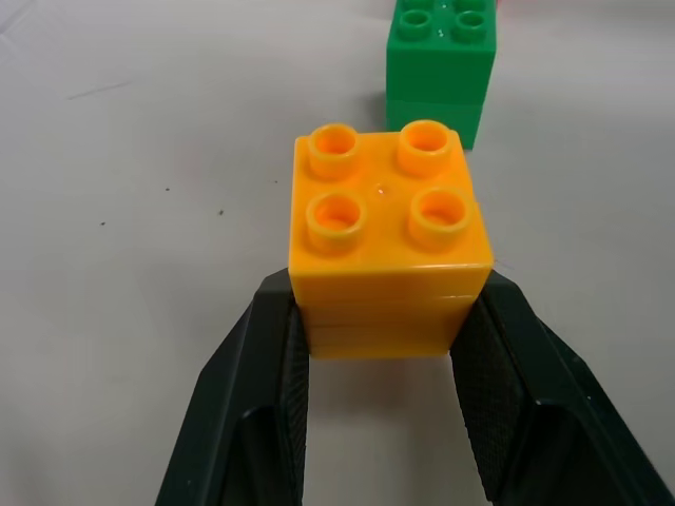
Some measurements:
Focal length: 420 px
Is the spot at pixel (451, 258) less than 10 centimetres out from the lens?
yes
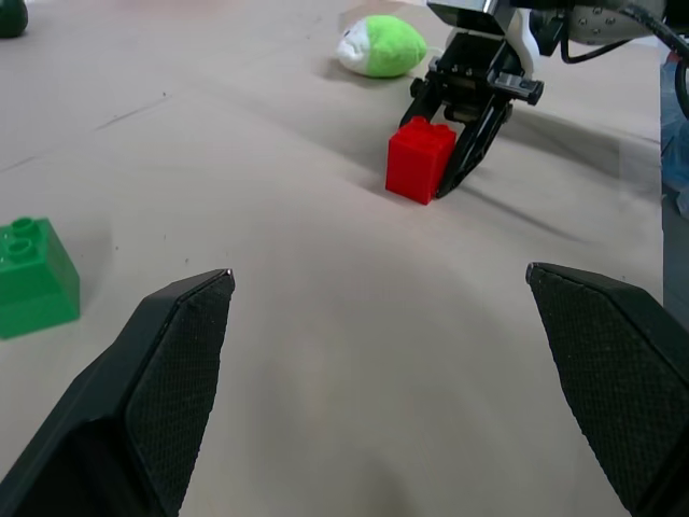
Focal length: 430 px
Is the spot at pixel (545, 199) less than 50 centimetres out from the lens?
yes
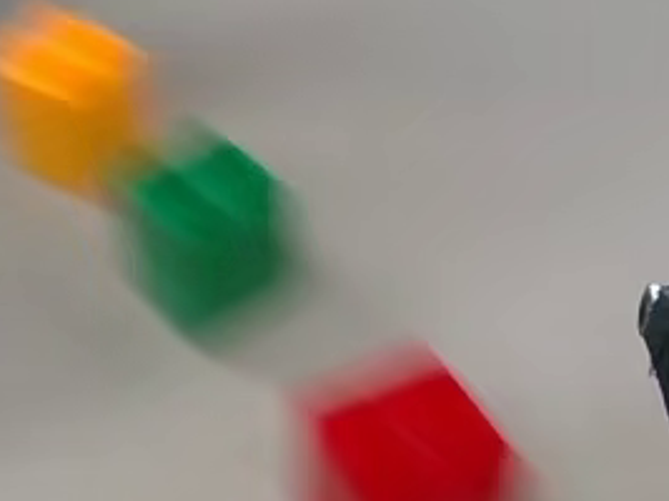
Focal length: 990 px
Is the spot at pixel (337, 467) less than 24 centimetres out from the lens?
yes
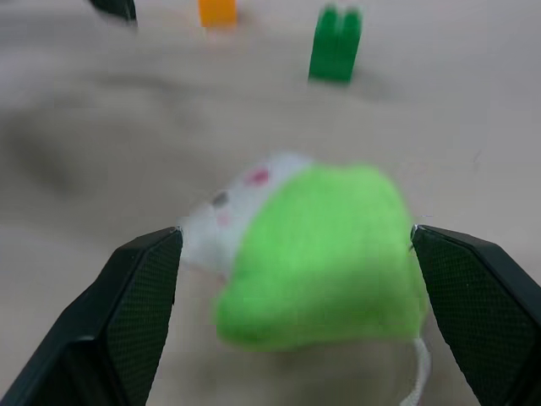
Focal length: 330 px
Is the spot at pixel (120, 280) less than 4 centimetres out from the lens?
no
